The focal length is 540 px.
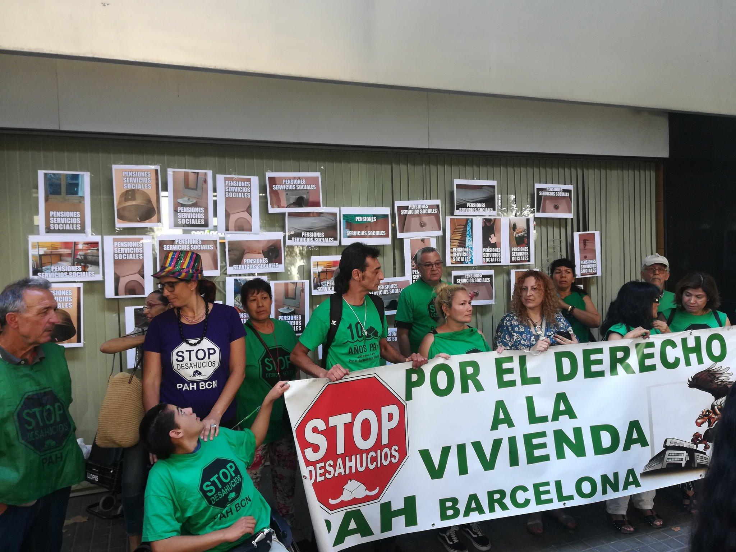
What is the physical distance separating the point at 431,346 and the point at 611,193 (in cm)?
403

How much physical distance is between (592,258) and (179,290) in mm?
4952

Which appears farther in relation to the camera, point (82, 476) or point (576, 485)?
point (576, 485)

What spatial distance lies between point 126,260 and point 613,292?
538cm

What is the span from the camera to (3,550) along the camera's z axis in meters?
2.50

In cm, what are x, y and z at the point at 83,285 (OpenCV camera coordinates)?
(-242, 8, 460)

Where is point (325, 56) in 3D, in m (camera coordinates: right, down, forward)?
(-0.32, -1.62, 3.99)

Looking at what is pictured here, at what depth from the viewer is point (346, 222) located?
5352 mm

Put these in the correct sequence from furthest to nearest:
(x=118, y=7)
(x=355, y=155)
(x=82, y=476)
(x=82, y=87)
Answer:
(x=355, y=155) > (x=82, y=87) > (x=118, y=7) > (x=82, y=476)

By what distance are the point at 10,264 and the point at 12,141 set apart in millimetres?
1009

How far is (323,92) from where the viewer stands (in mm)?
5113

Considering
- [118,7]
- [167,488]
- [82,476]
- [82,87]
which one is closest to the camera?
[167,488]

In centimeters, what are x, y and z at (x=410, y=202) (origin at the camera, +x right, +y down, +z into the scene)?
(44, -75, 558)

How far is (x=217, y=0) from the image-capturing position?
370cm

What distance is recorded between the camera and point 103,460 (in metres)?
3.79

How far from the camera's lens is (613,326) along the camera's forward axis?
13.5ft

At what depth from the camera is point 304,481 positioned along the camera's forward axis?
304cm

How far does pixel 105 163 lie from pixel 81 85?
25.2 inches

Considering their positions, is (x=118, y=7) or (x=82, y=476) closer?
(x=82, y=476)

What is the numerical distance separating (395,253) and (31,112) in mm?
3398

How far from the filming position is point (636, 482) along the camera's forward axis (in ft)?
12.4

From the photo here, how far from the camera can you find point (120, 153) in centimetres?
468

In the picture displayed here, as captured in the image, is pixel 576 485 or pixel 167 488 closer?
pixel 167 488
